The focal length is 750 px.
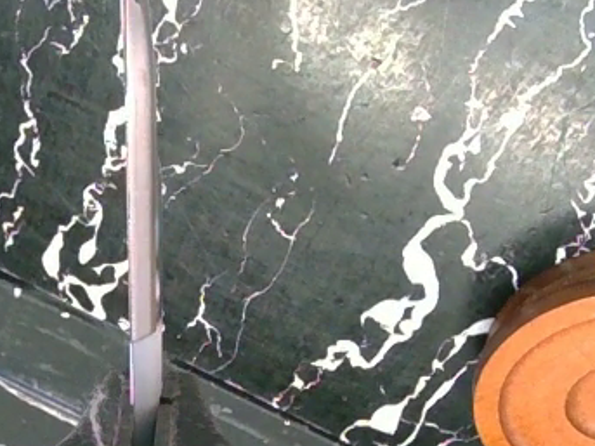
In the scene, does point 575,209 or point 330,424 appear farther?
point 330,424

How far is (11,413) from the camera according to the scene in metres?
0.41

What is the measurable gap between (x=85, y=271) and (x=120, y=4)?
0.13m

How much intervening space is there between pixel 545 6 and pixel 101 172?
0.18 meters

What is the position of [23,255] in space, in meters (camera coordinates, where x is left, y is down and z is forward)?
(0.133, 0.016, 0.351)

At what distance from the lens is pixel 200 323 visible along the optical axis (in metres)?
0.36

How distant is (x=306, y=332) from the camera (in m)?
0.35

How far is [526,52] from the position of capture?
10.94 inches

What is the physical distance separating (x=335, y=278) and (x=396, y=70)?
0.307 feet

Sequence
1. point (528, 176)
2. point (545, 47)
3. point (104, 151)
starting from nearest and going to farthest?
1. point (545, 47)
2. point (528, 176)
3. point (104, 151)

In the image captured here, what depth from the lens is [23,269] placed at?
35.5 centimetres

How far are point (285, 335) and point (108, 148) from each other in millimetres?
118

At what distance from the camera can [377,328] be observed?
13.49 inches

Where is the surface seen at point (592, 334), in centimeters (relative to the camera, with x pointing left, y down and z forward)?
(-10.6, 4.1, 28.8)

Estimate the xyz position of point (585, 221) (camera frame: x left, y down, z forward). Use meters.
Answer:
(-0.108, 0.000, 0.304)

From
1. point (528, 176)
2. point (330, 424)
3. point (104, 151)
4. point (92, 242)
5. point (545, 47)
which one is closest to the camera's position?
point (545, 47)

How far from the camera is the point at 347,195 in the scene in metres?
0.31

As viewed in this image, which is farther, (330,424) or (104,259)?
(330,424)

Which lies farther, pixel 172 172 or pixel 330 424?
pixel 330 424

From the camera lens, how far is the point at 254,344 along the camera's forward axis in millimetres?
357

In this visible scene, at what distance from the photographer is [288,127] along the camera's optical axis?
30.3 centimetres

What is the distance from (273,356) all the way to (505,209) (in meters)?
0.13

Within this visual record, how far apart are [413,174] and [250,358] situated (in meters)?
0.12
